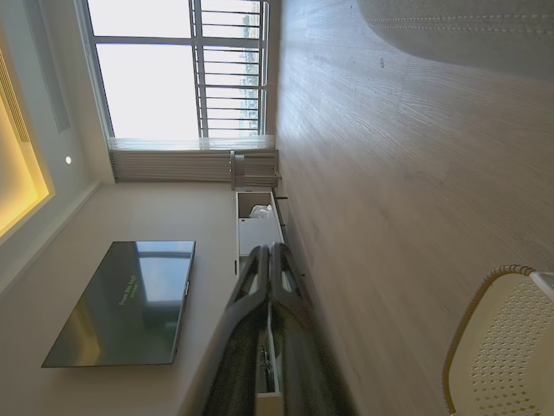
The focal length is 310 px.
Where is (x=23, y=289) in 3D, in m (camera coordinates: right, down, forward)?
(-1.940, 0.625, 2.281)

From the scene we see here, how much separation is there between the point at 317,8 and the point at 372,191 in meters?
1.202

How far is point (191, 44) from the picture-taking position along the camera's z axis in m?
3.308

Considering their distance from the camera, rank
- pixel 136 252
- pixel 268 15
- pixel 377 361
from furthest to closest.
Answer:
pixel 268 15 > pixel 136 252 > pixel 377 361

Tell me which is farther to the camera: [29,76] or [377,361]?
[29,76]

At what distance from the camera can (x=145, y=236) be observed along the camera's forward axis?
9.196 ft

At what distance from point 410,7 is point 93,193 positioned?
154.82 inches

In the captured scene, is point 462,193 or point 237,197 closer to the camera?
point 462,193

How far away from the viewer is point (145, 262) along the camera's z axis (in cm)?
241.6

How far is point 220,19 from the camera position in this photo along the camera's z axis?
3220 mm

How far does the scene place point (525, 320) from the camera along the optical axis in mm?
431

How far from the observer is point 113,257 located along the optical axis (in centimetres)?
246.5

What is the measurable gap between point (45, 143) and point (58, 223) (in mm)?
815

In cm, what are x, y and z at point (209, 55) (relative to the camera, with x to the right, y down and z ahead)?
(-75.5, -169.8, 338.8)

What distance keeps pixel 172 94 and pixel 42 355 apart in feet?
9.313

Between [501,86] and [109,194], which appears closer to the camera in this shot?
[501,86]

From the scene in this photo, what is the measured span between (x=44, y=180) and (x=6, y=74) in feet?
3.220

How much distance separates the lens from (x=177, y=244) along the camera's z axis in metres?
2.595

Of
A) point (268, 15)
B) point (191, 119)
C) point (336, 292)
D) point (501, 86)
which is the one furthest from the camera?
point (191, 119)

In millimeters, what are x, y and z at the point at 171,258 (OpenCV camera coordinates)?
(-845, 403, 2452)

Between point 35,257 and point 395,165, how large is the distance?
2.980 meters

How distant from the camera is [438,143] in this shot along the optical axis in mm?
742

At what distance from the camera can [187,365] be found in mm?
1748
